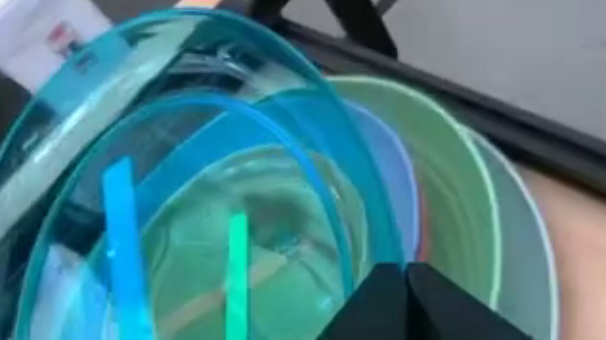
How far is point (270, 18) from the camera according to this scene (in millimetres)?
458

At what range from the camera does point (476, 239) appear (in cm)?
24.1

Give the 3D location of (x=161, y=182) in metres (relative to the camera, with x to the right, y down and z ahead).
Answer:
(-0.049, 0.004, 0.220)

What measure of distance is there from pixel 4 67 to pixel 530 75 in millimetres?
1605

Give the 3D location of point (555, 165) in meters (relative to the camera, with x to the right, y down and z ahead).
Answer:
(0.109, -0.002, 0.263)

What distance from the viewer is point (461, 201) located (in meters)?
0.255

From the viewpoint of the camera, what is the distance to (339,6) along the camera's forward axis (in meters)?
0.493

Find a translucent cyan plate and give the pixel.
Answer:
(157, 224)

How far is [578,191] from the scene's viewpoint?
0.881 ft

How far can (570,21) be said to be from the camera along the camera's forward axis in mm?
1428

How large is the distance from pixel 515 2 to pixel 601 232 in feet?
4.741

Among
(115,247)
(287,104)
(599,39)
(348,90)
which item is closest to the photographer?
(287,104)

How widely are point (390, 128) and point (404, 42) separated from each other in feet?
4.823

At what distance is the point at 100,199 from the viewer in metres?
0.220

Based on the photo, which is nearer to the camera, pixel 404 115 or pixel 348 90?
pixel 404 115

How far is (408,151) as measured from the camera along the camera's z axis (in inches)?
11.06

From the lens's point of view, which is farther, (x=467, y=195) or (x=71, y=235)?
(x=467, y=195)
